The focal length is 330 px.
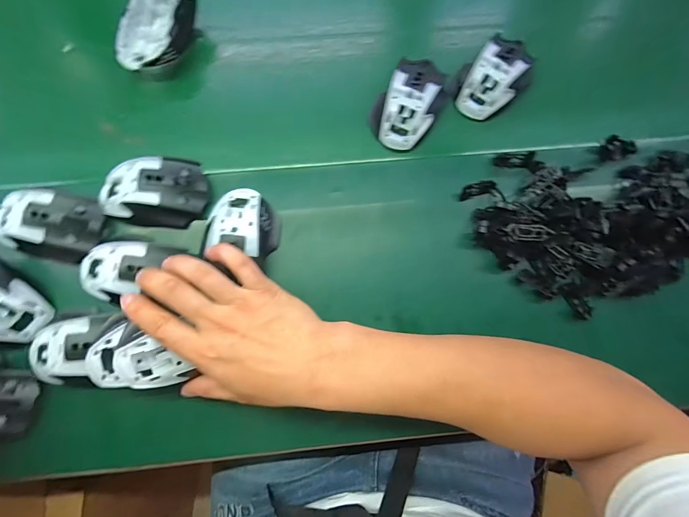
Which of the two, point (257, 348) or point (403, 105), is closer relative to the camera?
point (257, 348)

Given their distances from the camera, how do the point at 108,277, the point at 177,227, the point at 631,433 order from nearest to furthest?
the point at 631,433 < the point at 108,277 < the point at 177,227

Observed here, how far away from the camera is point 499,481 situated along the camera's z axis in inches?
16.64

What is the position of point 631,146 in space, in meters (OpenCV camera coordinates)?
(0.323, -0.126, 0.373)

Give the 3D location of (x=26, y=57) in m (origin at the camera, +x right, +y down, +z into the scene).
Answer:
(-0.697, -0.439, 0.726)

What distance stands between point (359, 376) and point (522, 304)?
0.220 m

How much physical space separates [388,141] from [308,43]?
0.557 feet

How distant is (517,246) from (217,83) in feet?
1.350

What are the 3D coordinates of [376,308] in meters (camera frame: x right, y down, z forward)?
(0.035, 0.055, 0.363)

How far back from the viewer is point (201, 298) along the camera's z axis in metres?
0.262

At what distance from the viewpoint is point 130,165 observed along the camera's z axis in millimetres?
347

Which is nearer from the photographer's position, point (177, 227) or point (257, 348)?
point (257, 348)

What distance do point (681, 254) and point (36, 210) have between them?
2.256 feet

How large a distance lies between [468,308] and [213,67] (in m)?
0.427

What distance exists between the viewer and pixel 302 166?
0.390m

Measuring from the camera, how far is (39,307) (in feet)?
1.105

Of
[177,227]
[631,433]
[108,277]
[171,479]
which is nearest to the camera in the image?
[631,433]

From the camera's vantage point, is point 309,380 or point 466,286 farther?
point 466,286

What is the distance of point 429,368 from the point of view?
0.253 m

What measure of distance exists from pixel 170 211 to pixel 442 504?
17.06 inches

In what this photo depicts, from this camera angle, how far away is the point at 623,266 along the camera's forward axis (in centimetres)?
33.8

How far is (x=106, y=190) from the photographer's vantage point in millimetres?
361

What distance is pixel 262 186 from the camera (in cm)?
38.0
